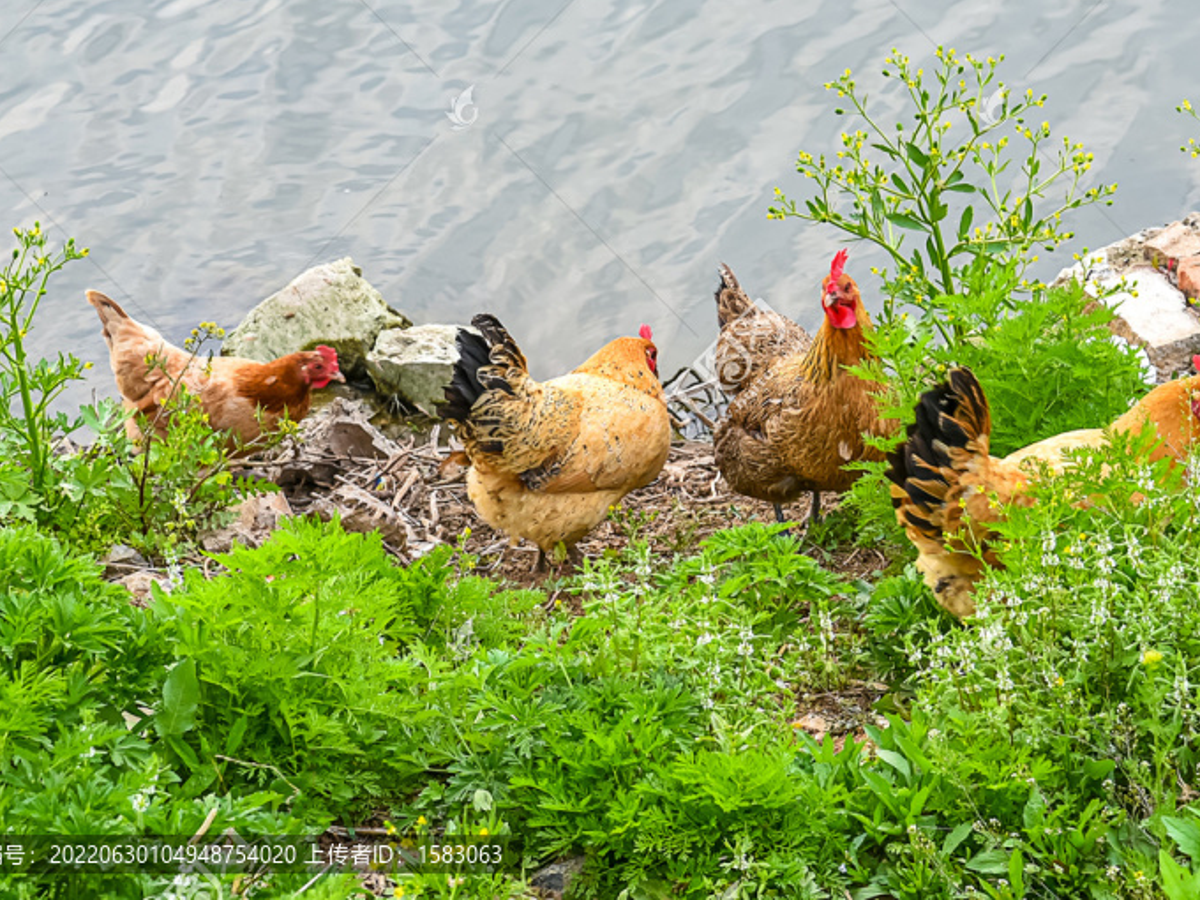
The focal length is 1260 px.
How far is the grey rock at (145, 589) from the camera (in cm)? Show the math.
Edge pixels: (132, 602), (171, 578)
Actual span ≈ 14.5 cm
Apparent span = √((171 - 132)² + (602 - 578)²) = 46 px
Depth = focal length × actual span / apparent span = 1260 × 14.5 / 46 = 397.2 cm
